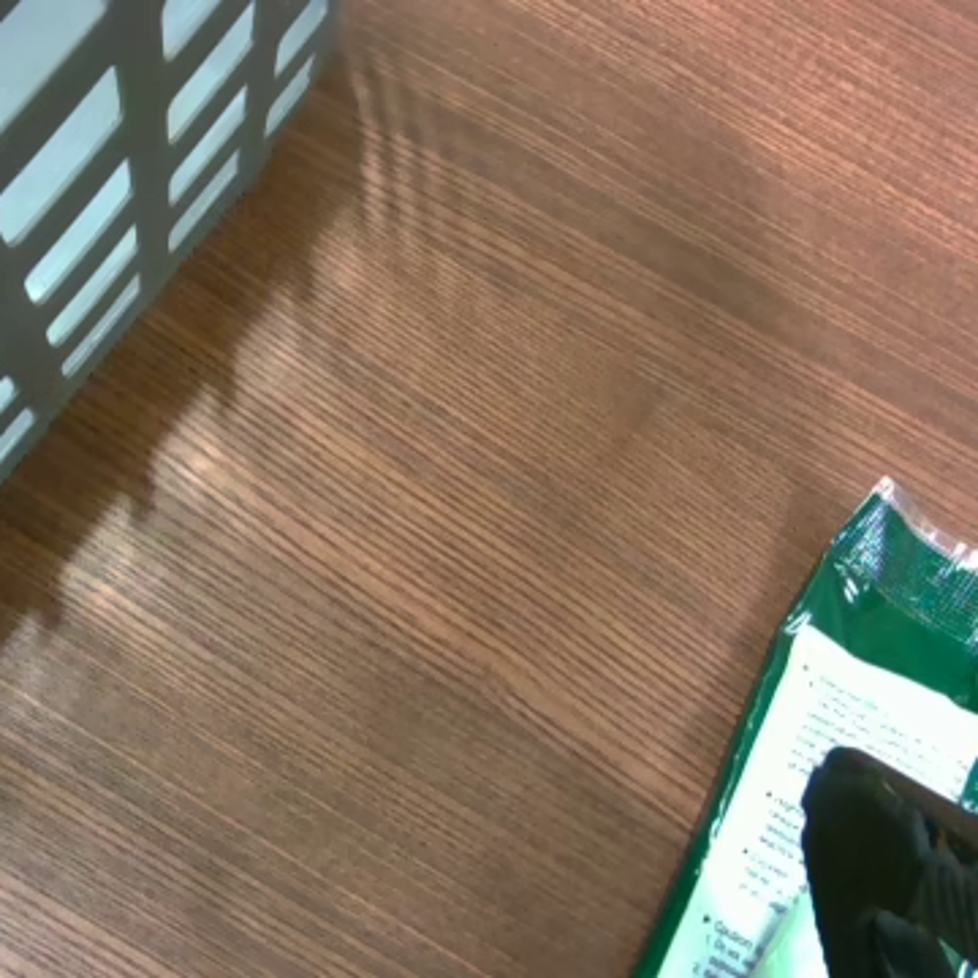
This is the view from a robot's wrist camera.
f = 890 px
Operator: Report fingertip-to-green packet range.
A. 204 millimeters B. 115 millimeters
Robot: A.
